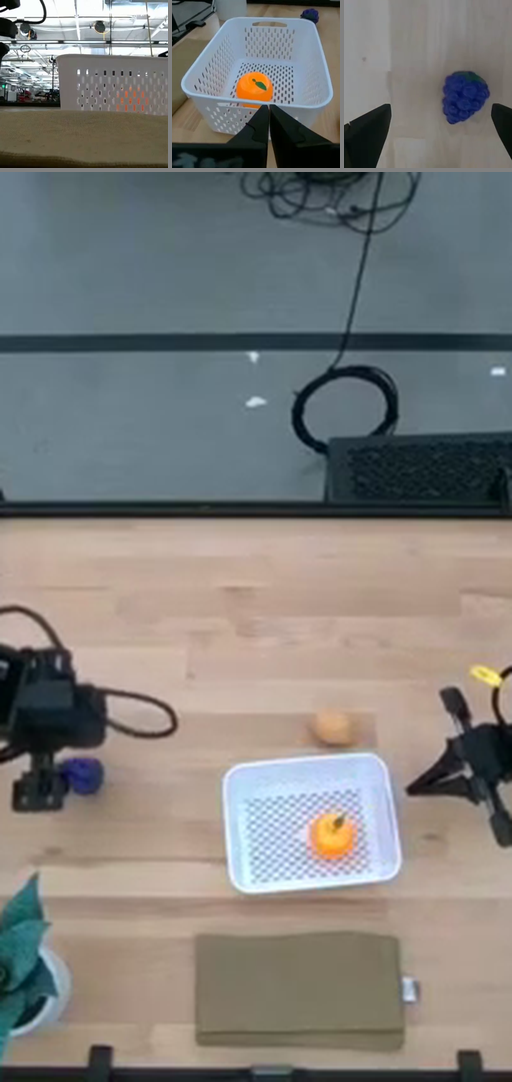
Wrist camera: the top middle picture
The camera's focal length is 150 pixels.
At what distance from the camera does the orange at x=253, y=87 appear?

0.196 m

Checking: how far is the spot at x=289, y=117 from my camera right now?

0.082 m

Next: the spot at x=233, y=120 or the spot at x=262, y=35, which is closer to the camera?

the spot at x=233, y=120

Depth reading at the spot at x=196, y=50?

0.339 m

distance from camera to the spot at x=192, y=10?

2.729 m

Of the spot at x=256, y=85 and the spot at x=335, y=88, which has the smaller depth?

the spot at x=256, y=85

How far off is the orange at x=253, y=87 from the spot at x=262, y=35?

0.129 m

